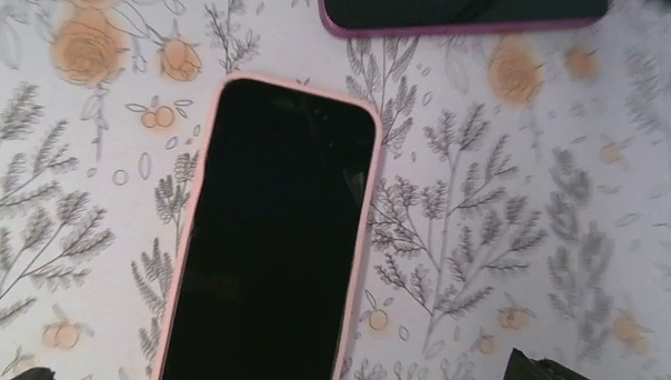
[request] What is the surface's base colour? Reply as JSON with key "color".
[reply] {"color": "white"}
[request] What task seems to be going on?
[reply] The gripper seems to be positioned over a phone, perhaps to pick it up.
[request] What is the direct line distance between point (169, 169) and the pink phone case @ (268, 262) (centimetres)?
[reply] 5.8cm
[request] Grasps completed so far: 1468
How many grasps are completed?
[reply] 1468 grasps have been completed so far.
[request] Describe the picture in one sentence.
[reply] A phone in a pink case lies on a white surface with a floral and leaf pattern, with part of another dark-screened device with a purple edge at the top.
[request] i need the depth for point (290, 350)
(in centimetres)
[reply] 19.8cm
